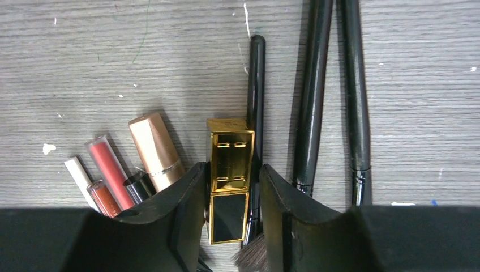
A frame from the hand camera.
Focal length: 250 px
Check the length of the small gold tube @ <230, 138>.
[A] 11.2 cm
[B] 7.5 cm
[C] 5.1 cm
[D] 3.4 cm
Answer:
B
Quick one: depth of the rose-gold tube @ <157, 152>?
[A] 27.8 cm
[B] 55.0 cm
[C] 14.0 cm
[D] 7.1 cm
Answer:
C
Work out how far the rose-gold tube @ <157, 152> is from the small gold tube @ <230, 138>.
[A] 3.0 cm
[B] 6.3 cm
[C] 4.4 cm
Answer:
C
Determine the physical width of the small gold tube @ <230, 138>.
[A] 4.7 cm
[B] 2.3 cm
Answer:
B
distance from camera to the small gold tube @ <230, 138>?
[A] 30.8 cm
[B] 13.2 cm
[C] 47.1 cm
[D] 20.1 cm
Answer:
B
